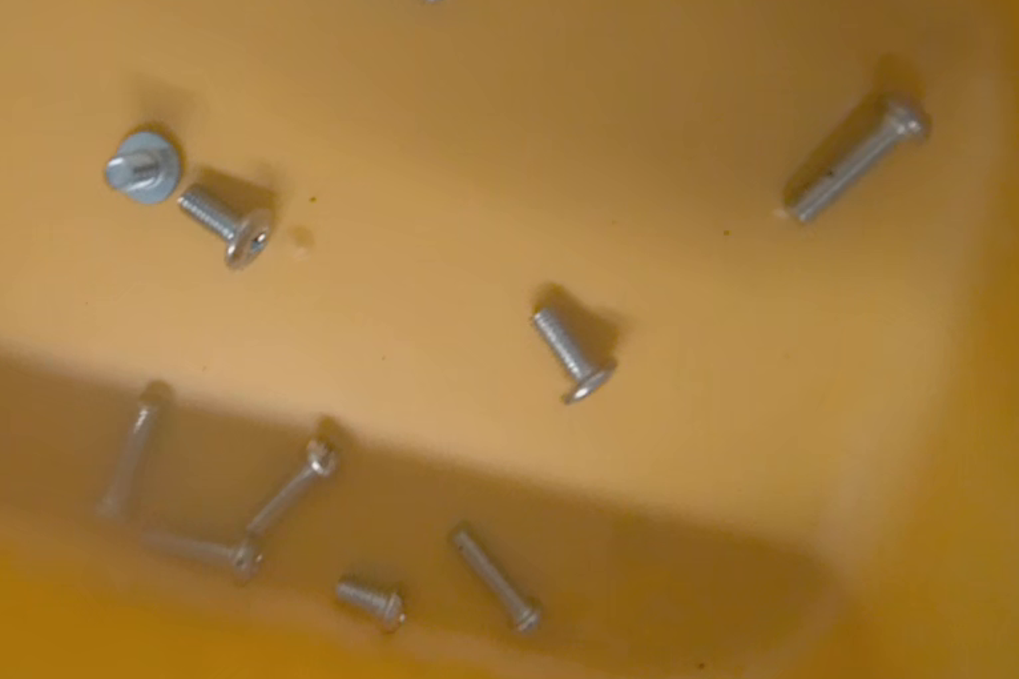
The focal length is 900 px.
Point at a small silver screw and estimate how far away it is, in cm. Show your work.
Location: (463, 538)
Endpoints: (450, 533), (535, 626)
Apparent span = √((535 - 450)² + (626 - 533)²) = 126 px
Actual span ≈ 2.4 cm
Depth = focal length · actual span / apparent span = 900 · 2.4 / 126 = 17.1 cm
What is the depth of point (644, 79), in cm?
15.4
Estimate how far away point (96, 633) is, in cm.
17.0
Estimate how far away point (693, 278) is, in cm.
16.0
